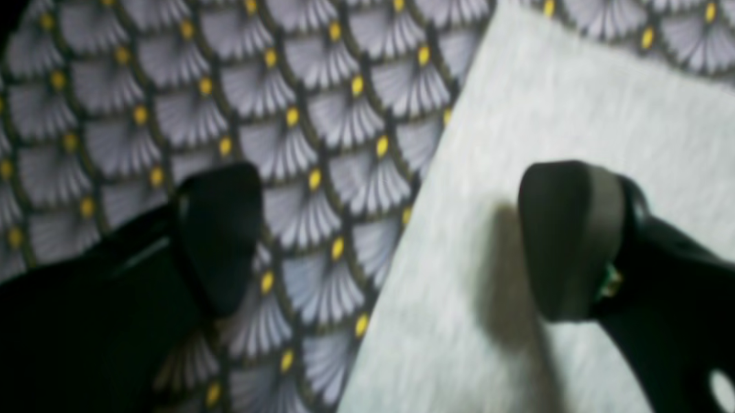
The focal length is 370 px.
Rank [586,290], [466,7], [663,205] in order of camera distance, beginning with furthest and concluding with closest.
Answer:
[466,7]
[663,205]
[586,290]

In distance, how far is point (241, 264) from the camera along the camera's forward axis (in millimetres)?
97

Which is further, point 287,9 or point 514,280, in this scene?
point 287,9

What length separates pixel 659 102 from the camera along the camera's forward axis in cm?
13.5

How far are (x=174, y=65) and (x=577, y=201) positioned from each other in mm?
170

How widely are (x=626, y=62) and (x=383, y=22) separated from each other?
100 mm

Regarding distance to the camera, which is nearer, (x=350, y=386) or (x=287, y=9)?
(x=350, y=386)

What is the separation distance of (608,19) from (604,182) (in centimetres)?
11.8

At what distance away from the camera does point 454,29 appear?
0.15m

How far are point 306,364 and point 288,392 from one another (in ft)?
0.04

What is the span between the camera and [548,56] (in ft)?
0.48

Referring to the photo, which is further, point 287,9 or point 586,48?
point 287,9

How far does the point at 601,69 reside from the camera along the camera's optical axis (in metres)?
0.14

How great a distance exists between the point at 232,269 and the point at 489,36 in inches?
5.26

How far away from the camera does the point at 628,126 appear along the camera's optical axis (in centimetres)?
13.5

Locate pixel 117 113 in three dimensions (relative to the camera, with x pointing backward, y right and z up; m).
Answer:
(-0.167, -0.106, 0.040)

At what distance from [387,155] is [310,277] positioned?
0.179ft

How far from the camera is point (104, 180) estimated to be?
16.0cm

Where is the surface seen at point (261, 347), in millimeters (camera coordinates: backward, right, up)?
(-135, -37, -50)

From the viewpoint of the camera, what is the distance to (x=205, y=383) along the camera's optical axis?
0.440 ft

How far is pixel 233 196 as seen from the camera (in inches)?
3.68

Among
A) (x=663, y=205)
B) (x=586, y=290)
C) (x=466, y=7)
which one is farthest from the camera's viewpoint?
(x=466, y=7)

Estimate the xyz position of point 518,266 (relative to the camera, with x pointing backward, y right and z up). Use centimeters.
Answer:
(-12.8, 5.4, -2.1)
